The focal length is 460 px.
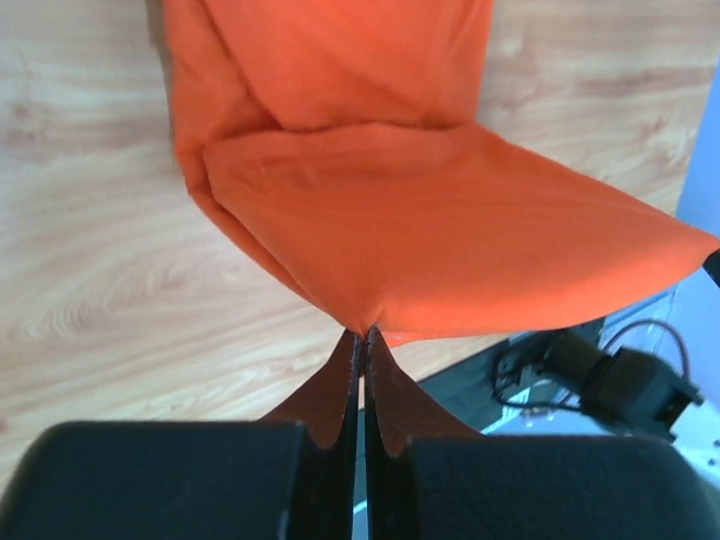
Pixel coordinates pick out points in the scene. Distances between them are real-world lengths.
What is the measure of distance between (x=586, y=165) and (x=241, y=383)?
1.302 feet

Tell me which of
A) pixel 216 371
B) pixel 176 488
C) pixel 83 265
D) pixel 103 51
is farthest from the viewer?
pixel 216 371

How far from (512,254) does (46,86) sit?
230 millimetres

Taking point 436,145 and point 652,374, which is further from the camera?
point 652,374

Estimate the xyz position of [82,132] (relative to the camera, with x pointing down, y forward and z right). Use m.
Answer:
(-0.070, 0.233, -0.141)

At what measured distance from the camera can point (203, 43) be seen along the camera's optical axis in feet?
0.775

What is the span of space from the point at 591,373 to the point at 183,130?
18.08 inches

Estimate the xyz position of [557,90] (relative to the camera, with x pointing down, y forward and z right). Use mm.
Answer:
(-161, 407, 177)

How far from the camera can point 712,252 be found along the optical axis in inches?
8.92

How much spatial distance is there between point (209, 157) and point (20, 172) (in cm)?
9.0

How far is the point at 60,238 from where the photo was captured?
9.65 inches

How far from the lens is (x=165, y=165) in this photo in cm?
26.0

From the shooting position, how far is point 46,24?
21.1 cm

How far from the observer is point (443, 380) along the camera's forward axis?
470 mm

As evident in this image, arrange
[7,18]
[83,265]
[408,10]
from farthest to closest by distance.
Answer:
1. [408,10]
2. [83,265]
3. [7,18]

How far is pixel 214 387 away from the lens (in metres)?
0.330

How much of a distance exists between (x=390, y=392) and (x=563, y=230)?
155 millimetres

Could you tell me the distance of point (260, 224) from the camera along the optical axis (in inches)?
8.41

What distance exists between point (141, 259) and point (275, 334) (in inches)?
4.35

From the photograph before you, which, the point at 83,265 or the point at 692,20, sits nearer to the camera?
the point at 83,265

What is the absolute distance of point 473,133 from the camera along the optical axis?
32.1 centimetres

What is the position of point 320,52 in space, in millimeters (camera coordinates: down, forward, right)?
(-125, 265, -23)
